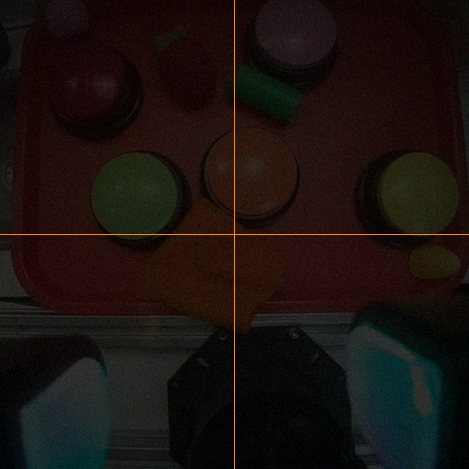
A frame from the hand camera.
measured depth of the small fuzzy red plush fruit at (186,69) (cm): 26.4
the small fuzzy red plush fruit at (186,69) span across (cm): 4.6
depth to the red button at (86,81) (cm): 26.2
